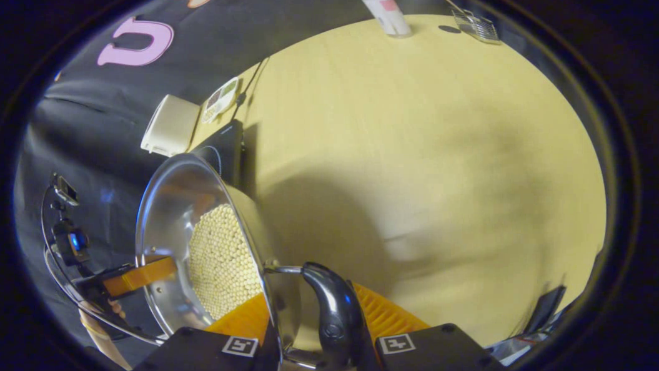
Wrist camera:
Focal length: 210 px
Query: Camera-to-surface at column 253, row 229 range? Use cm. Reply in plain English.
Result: Roughly 9.9 centimeters.
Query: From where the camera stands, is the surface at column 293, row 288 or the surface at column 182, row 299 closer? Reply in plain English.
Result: Should be the surface at column 293, row 288.
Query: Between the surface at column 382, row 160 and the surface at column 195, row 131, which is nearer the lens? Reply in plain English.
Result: The surface at column 382, row 160 is nearer.
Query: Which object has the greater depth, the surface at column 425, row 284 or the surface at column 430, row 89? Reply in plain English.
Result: The surface at column 430, row 89 is farther.
